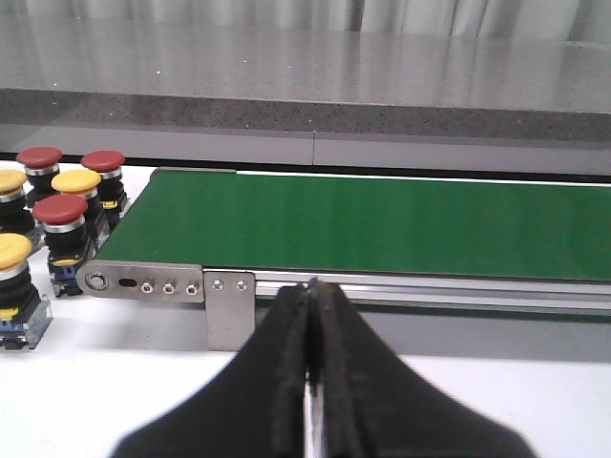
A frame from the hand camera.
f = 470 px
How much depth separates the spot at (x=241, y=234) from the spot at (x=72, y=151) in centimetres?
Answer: 26.6
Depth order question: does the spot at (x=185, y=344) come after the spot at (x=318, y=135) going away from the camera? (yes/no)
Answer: No.
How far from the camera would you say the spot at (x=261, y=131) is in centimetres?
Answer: 58.6
